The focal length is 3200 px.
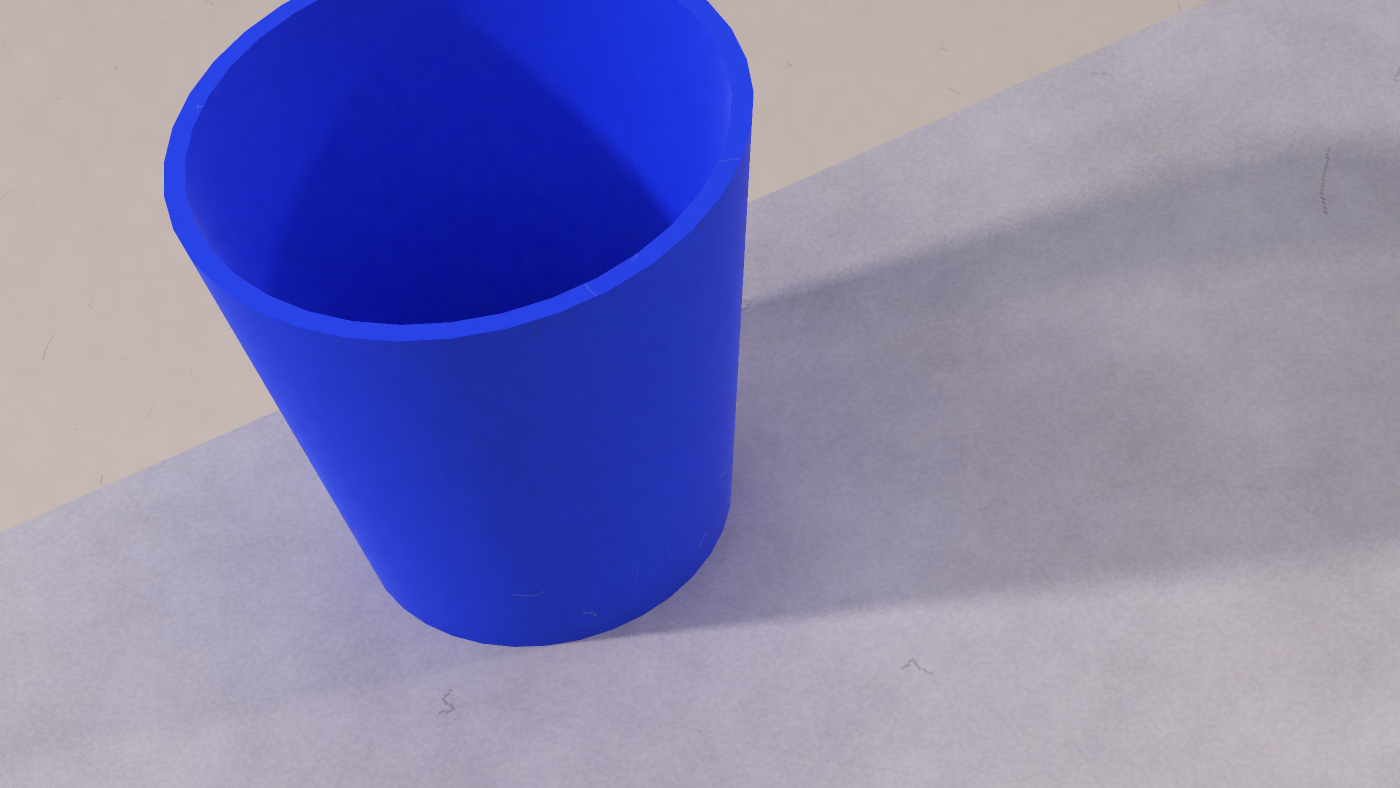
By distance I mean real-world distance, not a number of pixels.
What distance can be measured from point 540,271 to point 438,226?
0.018 meters

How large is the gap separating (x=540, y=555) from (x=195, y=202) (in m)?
0.070

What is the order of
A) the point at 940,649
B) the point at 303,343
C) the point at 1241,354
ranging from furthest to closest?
the point at 1241,354, the point at 940,649, the point at 303,343

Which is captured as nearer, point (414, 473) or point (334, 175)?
point (414, 473)

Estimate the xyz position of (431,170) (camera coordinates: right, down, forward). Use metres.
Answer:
(-0.041, -0.034, 0.486)

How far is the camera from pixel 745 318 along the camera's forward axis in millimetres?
518

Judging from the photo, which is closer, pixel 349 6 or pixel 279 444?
pixel 349 6

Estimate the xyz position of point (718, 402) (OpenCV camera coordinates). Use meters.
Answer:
(0.003, 0.001, 0.458)

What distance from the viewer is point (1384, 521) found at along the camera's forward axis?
0.472m

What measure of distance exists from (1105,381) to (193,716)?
149mm

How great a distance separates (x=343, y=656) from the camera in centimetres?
47.9

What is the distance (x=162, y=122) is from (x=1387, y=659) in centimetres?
118.9

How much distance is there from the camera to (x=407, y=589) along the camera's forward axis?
474 millimetres

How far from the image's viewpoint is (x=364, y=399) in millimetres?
426

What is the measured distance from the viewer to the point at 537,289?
1.645 feet

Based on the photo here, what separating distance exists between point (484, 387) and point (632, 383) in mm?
22

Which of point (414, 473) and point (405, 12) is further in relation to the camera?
point (405, 12)

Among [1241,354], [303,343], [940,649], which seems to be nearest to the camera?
[303,343]

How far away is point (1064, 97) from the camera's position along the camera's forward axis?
1.787 feet

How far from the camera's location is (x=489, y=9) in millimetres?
471

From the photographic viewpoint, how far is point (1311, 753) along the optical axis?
445 millimetres

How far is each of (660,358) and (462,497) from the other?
1.37 inches

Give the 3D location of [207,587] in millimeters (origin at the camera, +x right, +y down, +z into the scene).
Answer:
(-76, 30, 492)
